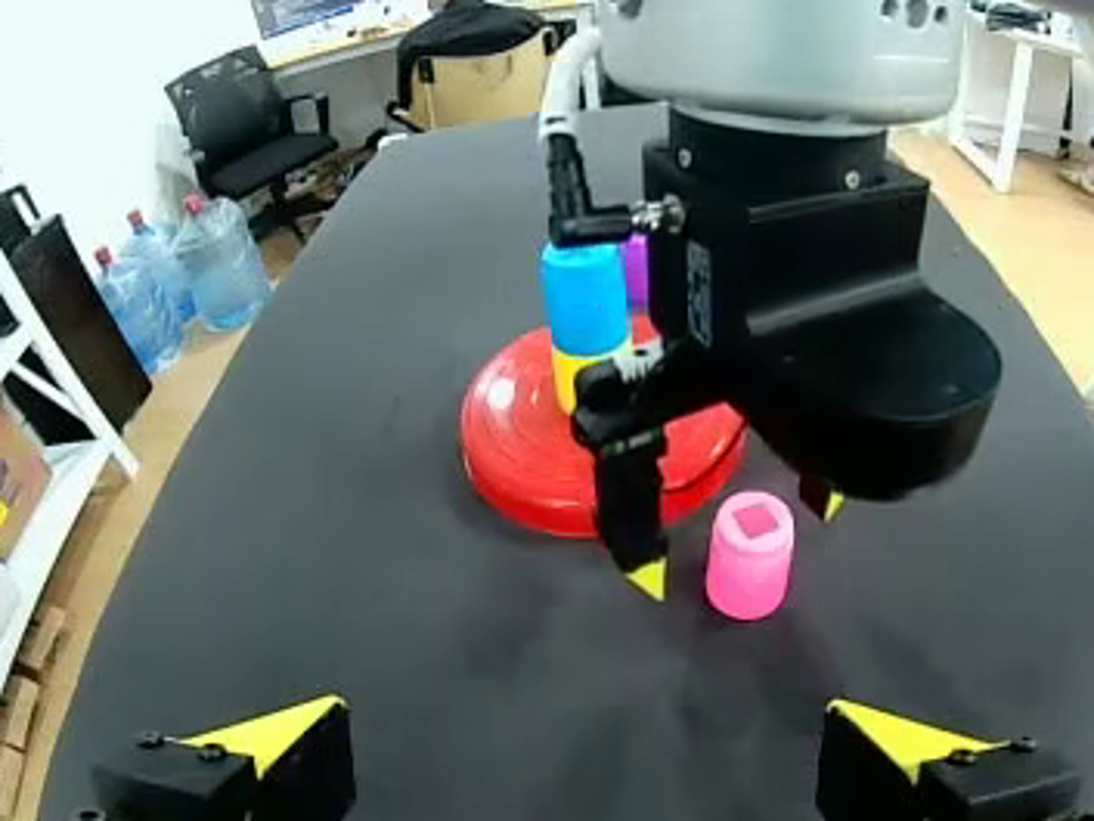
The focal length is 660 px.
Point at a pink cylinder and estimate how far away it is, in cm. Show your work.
Location: (748, 574)
Endpoints: (712, 552), (789, 561)
Apparent size = √((789 - 712)² + (561 - 552)²) = 78 px
Real size ≈ 3.5 cm
Depth = focal length · real size / apparent size = 660 · 3.5 / 78 = 29.6 cm
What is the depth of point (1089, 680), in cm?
24.3
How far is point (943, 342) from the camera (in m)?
0.150
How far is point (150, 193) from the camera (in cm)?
212.9
